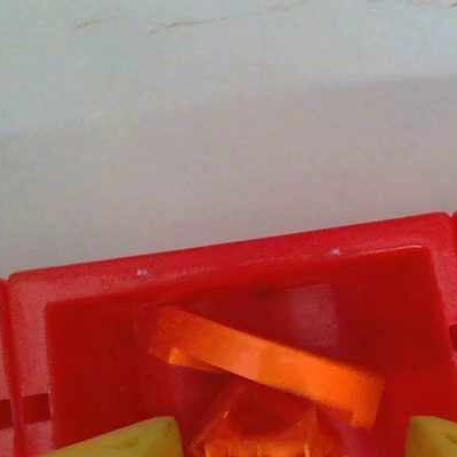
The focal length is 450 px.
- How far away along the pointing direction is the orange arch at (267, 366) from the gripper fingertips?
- 0.040 meters
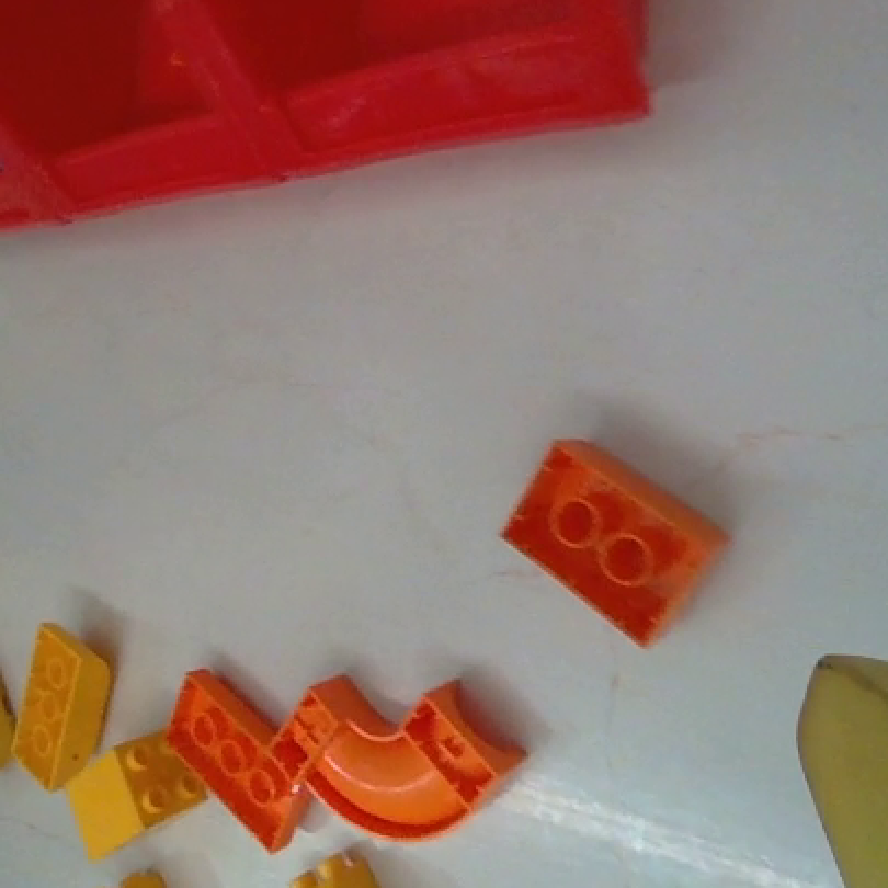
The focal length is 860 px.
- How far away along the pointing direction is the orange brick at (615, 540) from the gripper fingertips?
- 0.110 meters
